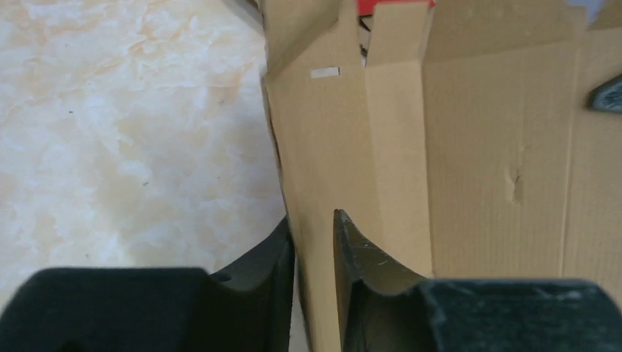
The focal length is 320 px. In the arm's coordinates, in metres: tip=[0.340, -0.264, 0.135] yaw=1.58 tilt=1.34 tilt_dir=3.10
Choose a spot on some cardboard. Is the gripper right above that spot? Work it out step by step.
Cardboard: at (346, 114)
Spot straight below the gripper: (284, 264)
Gap right in the picture ~ 0.026 m
Gap up in the picture ~ 0.082 m
Picture right, in the arm's axes = (cos(yaw), sin(yaw)) = (cos(1.58), sin(1.58)) = (-0.009, 1.000)
Picture up, in the arm's axes = (-sin(yaw), cos(yaw)) = (-1.000, -0.009)
Move = gap right * picture right + gap up * picture up = 0.026 * (-0.009, 1.000) + 0.082 * (-1.000, -0.009) = (-0.082, 0.025) m
New position = tip + move = (0.340, -0.264) + (-0.082, 0.025) = (0.258, -0.239) m
Length of the move = sqrt((-0.082)**2 + 0.025**2) = 0.086 m
Lined up (within 0.02 m)? 0.086 >= 0.02, so no
